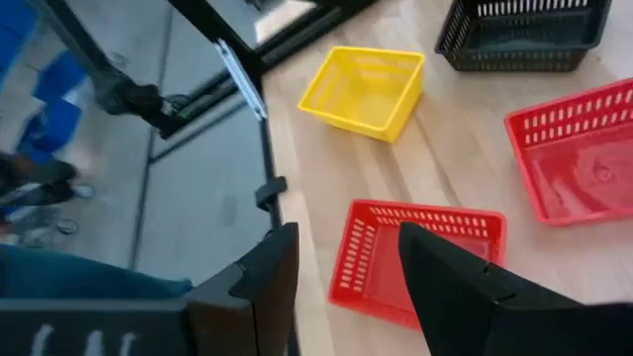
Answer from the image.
The black basket near x=504, y=35 is the destination. Which way should the yellow basket near x=361, y=95 be pushed: left or right?
Answer:
right
As seen in the frame, should the yellow basket near x=361, y=95 be carried up or down to reach the black basket near x=504, y=35?
Answer:
up
Moving the red basket near x=570, y=133 toward the yellow basket near x=361, y=95: is that a move to the left or to the right in this view?
Answer:
left
If the robot picked up the red basket near x=570, y=133 and carried it to the yellow basket near x=361, y=95, would that object end up farther from the camera or closer to it than where it started?
Answer:
farther
Which vertical direction in the frame gets the red basket near x=570, y=133 over to the black basket near x=504, y=35?
Answer:
up
